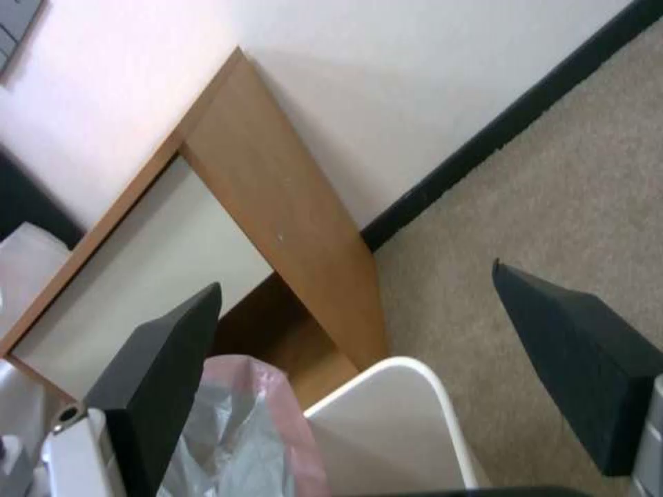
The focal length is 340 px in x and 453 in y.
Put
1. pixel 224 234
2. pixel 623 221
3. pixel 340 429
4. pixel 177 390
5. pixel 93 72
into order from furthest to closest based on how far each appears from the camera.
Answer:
pixel 93 72 > pixel 623 221 > pixel 224 234 > pixel 340 429 > pixel 177 390

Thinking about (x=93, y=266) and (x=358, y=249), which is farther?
(x=358, y=249)

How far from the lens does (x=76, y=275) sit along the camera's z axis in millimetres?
401

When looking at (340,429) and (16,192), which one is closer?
(340,429)

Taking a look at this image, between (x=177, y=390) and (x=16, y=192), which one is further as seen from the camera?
(x=16, y=192)

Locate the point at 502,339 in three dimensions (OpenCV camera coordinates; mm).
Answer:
(255, 102, 505)

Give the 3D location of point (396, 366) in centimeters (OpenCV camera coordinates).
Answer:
(4.4, 6.0, 23.0)

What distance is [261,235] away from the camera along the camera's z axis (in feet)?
1.31

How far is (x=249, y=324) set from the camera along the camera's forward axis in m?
0.84

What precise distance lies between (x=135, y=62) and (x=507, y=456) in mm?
758

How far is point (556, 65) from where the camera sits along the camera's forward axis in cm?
64.6

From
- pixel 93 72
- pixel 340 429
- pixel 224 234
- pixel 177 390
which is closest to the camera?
pixel 177 390

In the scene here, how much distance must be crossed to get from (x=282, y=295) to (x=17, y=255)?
19.78 inches

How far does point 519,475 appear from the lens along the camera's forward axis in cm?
40.5

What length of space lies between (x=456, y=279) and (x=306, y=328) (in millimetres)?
297

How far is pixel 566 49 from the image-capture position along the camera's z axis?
633 millimetres

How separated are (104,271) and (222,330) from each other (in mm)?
446

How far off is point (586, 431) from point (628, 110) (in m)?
0.68

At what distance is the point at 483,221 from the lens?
0.64m

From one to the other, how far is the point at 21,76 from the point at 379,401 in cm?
77.1

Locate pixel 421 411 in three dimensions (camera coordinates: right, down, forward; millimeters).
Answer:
(66, 90, 248)

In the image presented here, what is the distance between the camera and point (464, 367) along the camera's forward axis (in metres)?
0.52

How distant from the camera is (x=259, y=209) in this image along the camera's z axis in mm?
416
